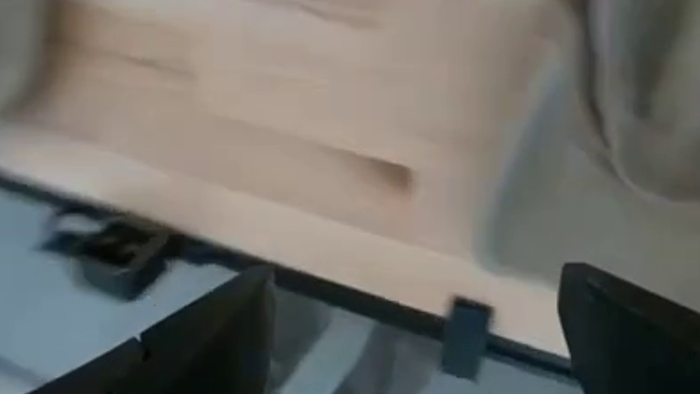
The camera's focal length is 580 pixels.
distance camera to the spot at pixel (529, 27):
25.4 cm.
distance camera to the spot at pixel (609, 67):
25.1 cm.
distance camera to the spot at pixel (505, 255):
31.6 cm.
